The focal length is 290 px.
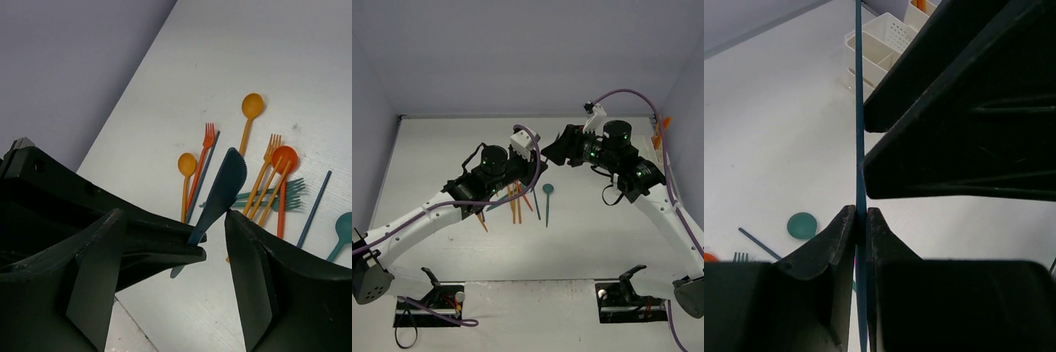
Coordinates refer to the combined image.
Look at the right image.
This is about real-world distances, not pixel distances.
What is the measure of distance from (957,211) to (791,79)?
388 mm

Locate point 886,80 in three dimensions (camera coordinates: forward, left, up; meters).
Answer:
(0.125, -0.003, 0.041)

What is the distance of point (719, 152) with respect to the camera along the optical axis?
1.455 feet

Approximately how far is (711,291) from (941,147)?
0.059 meters

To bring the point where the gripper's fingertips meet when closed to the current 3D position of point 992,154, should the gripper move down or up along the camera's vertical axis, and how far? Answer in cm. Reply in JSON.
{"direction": "up", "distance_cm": 2.5}

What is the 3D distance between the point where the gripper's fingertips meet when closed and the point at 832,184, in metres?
0.316

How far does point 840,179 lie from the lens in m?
0.465

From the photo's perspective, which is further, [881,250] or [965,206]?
[965,206]

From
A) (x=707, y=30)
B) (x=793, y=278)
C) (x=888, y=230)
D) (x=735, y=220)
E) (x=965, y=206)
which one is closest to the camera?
(x=793, y=278)

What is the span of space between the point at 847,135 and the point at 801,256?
1.436 feet

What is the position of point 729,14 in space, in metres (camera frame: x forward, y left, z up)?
(0.539, 0.288, 0.309)

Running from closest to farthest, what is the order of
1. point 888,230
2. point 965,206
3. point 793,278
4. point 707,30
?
point 793,278 < point 888,230 < point 965,206 < point 707,30

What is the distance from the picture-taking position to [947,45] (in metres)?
0.119

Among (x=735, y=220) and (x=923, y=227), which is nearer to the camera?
(x=735, y=220)

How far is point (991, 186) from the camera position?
7.8cm

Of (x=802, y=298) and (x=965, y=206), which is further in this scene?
(x=965, y=206)

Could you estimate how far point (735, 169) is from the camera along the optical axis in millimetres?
436

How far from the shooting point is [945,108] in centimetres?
6.8

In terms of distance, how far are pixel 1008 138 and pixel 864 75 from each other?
1.317 feet

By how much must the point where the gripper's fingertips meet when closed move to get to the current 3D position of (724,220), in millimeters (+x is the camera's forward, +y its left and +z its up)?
(249, 212, -44)

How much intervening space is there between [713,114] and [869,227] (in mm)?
472

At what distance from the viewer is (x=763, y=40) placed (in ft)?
1.880

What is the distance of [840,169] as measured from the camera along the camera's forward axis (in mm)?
473

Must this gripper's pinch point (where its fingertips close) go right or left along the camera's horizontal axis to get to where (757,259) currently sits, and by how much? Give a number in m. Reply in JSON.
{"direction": "left", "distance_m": 0.158}

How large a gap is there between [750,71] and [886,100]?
49.8cm

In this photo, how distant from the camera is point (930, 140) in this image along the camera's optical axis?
0.073m

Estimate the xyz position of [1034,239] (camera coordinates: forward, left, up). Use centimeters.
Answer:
(48.5, -26.1, -10.8)
